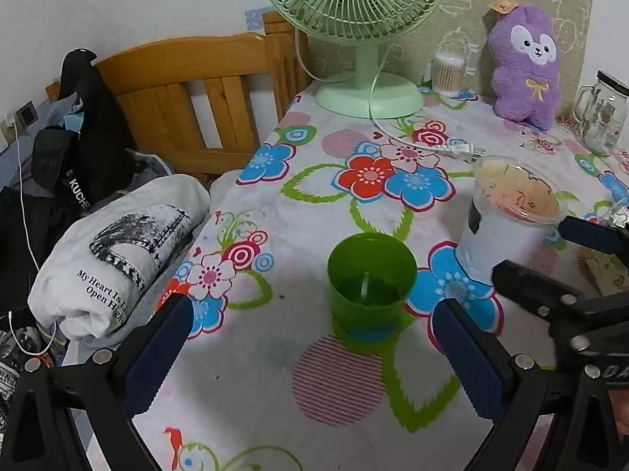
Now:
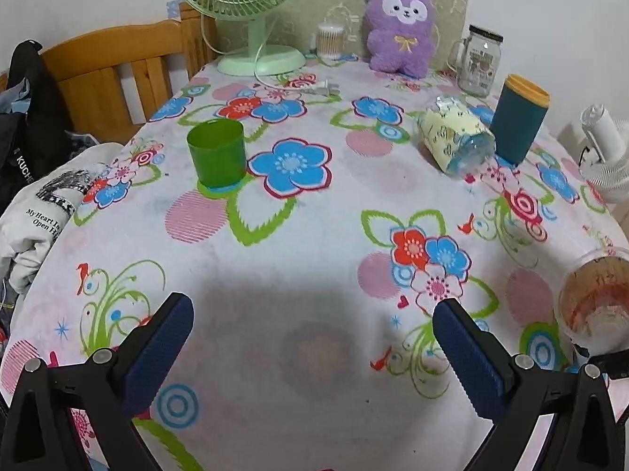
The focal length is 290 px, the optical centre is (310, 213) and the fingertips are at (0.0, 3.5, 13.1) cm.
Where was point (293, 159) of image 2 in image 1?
[457, 284]
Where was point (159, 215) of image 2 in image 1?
[280, 371]
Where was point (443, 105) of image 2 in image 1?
[617, 217]
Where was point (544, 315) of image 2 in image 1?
out of view
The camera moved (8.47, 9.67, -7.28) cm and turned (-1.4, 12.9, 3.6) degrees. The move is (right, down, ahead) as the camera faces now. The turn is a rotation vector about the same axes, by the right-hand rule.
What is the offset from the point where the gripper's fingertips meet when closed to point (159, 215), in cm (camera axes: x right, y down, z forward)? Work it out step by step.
In image 1: (280, 371)
Lens distortion: too large to triangulate
Depth ≈ 22.8 cm
Right of the camera ≈ -13.2 cm
Down from the camera ≈ 0.2 cm
From the fingertips = (right, down, depth) - fingertips = (-13.2, 0.2, 22.8) - (0.0, 3.5, 13.1) = (-13.2, -3.3, 9.7) cm
Between the fingers? no
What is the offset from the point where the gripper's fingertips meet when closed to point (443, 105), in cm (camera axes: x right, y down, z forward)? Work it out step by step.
In image 1: (617, 217)
Lens distortion: too large to triangulate
Depth ≈ 26.3 cm
Right of the camera ≈ 13.8 cm
Down from the camera ≈ -11.3 cm
From the fingertips = (right, down, depth) - fingertips = (13.8, -11.3, 26.3) - (0.0, 3.5, 13.1) = (13.8, -14.8, 13.2) cm
Between the fingers? no
